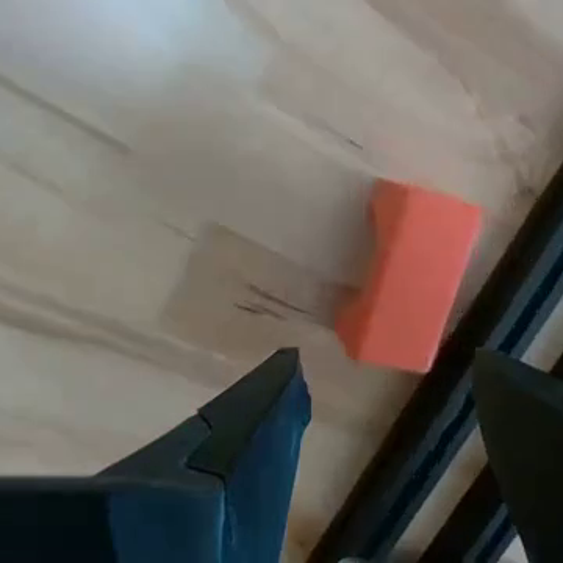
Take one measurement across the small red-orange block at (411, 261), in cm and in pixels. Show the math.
Actual span ≈ 6.1 cm
Edge pixels: (382, 364), (432, 191)
Span in pixels = sqrt((432 - 382)^2 + (364 - 191)^2) = 180 px
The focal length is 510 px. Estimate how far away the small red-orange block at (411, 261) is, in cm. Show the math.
Distance from the camera = focal length * actual span / span in pixels = 510 * 6.1 / 180 = 17.3 cm
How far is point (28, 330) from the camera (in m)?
0.172
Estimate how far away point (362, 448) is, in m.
0.220
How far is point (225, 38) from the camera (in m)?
0.161
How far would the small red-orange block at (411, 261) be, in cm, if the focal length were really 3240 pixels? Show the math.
Distance from the camera = focal length * actual span / span in pixels = 3240 * 6.1 / 180 = 109.8 cm
